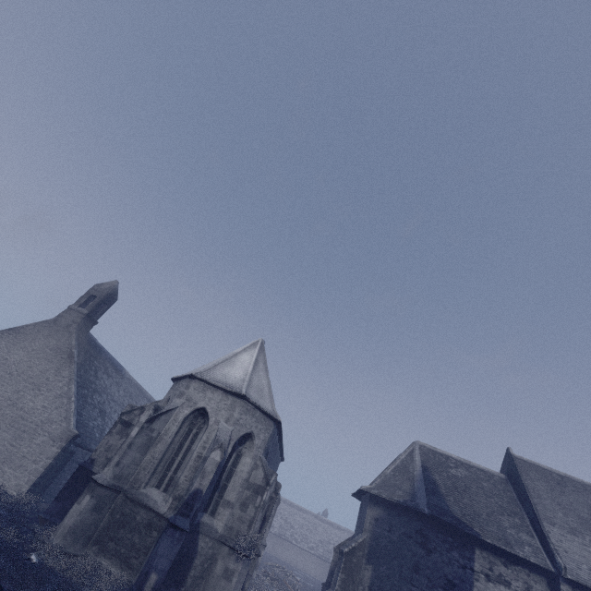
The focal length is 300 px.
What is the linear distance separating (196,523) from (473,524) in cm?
1402

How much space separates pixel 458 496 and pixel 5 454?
24859mm

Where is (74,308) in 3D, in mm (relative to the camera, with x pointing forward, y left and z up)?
(21625, 16185, -980)

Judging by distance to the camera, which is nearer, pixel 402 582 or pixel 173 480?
pixel 173 480

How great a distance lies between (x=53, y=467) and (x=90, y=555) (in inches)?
278

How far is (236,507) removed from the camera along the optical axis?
13203 millimetres

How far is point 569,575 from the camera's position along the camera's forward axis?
44.7 ft

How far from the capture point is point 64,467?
16500 mm

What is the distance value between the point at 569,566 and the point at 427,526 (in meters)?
6.38

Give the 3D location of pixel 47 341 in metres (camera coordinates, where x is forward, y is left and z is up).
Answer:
(19.92, 16.72, -3.08)

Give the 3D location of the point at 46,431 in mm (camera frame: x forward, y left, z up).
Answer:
(16062, 13528, -7404)

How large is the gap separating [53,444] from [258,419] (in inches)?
436

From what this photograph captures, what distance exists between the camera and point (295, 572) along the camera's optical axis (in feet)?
141

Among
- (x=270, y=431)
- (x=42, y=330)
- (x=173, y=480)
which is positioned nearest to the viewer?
(x=173, y=480)

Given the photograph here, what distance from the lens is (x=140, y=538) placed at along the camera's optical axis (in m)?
11.1

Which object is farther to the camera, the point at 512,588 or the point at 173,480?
the point at 512,588

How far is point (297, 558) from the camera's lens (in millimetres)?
53188

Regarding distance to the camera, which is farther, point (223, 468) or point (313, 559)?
point (313, 559)

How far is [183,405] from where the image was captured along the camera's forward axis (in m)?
14.1

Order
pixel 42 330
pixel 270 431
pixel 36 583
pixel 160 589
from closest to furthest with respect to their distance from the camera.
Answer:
pixel 36 583
pixel 160 589
pixel 270 431
pixel 42 330

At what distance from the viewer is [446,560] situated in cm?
1463

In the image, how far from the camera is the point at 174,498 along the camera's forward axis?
1197 cm

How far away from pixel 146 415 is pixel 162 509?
3689 millimetres
